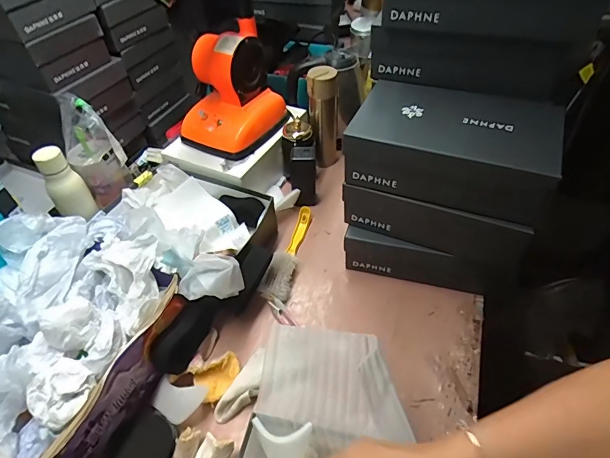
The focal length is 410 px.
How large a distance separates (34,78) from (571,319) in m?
1.260

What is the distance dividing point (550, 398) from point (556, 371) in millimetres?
720

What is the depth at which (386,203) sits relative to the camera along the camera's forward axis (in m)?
0.675

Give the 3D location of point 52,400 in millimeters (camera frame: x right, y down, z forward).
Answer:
(-309, 210, 500)

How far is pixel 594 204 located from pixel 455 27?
596 millimetres

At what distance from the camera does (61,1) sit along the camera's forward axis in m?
0.741

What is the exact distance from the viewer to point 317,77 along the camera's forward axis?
86.2 cm

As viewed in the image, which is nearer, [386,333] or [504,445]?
[504,445]

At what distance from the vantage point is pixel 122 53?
2.910ft

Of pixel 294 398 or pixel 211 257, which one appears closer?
pixel 294 398

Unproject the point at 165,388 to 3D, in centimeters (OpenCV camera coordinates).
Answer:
(-21.4, 24.5, 62.6)

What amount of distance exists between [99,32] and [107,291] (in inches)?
21.21

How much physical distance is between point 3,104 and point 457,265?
1.000m

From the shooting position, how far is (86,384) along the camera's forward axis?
521mm

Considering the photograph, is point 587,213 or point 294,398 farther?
point 587,213

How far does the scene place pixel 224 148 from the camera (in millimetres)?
885

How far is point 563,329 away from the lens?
970mm

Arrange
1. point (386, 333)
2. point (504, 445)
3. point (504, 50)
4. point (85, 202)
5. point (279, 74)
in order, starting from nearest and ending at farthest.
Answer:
point (504, 445), point (504, 50), point (386, 333), point (85, 202), point (279, 74)

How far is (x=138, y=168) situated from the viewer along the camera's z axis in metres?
1.004

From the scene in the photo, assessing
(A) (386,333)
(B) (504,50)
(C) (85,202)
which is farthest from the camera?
(C) (85,202)

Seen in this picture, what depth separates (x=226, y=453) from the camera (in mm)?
560

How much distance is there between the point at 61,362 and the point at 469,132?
657mm

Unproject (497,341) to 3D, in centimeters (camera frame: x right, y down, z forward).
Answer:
(48.3, 28.1, 102.3)
